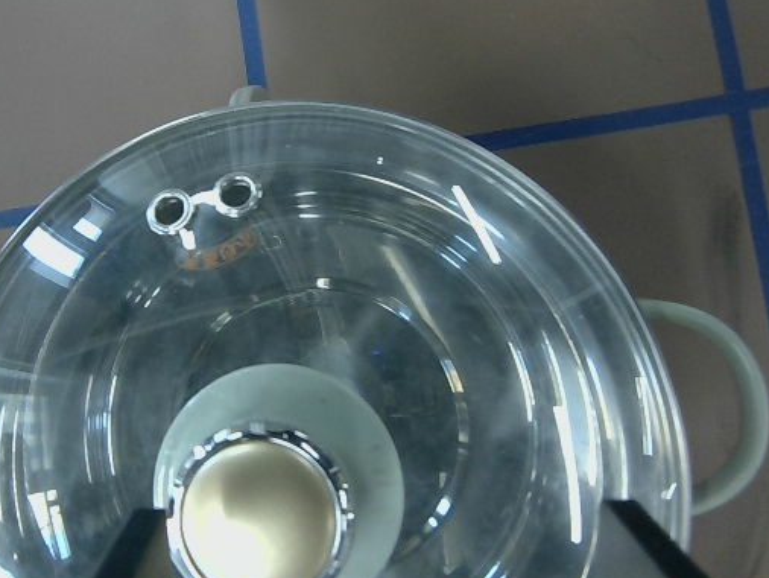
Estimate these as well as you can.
- Is the gripper going to be short of the lid seen at (360, 403) even after moving 0.016 m in the direction it points? Reply YES or NO.
- YES.
- Is the gripper lined up with the lid seen at (360, 403) to within 0.04 m? Reply YES or NO.
- YES.
